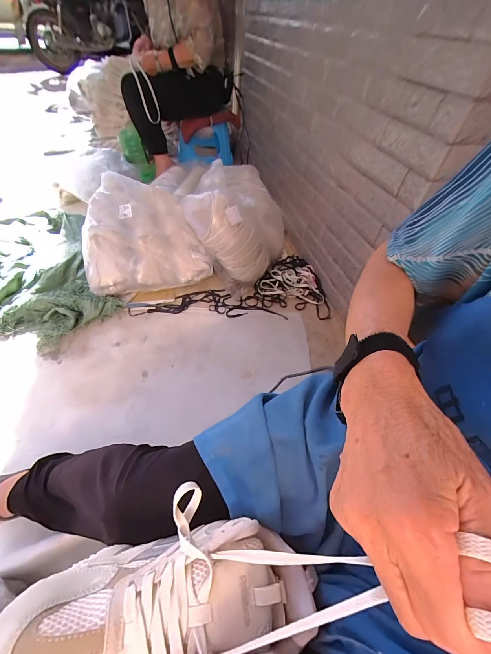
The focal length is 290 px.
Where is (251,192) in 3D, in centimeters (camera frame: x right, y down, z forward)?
(2.1, -49.3, 105.6)

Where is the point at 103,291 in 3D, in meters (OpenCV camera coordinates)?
(-0.471, -0.118, 0.955)

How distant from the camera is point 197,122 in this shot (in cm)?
159.7

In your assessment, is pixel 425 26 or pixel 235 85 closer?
pixel 425 26

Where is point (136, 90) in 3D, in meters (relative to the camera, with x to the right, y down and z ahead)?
(-0.560, -1.210, 1.476)

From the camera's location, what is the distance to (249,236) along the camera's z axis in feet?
3.15

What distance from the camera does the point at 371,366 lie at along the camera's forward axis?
19.5cm

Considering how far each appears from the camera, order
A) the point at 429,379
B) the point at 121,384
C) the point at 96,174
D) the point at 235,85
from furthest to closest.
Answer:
the point at 235,85 → the point at 96,174 → the point at 121,384 → the point at 429,379

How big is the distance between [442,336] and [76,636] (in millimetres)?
341

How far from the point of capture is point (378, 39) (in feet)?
2.16

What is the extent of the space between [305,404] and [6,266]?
1.26 metres

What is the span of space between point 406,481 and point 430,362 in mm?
160

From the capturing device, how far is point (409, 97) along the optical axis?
0.60 m

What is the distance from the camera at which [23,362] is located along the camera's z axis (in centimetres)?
82.9

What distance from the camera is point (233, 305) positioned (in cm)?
101.6

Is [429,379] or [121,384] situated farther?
[121,384]

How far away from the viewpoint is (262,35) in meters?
1.54

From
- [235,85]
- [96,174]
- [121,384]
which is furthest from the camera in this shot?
[235,85]

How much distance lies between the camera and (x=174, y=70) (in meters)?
1.43

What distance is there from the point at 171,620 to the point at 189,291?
0.95m

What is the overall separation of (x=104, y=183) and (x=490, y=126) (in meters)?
1.07

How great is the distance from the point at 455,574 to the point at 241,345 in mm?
792

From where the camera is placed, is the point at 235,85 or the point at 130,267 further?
the point at 235,85
